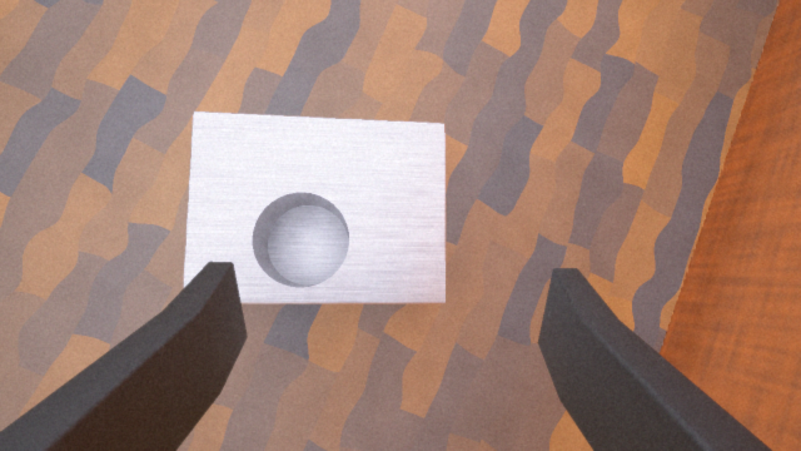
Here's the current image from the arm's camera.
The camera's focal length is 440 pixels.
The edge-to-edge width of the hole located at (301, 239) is 4 centimeters.
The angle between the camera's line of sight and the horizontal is 81°.
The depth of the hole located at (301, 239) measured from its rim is 3 centimeters.
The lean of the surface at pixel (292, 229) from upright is 90°.
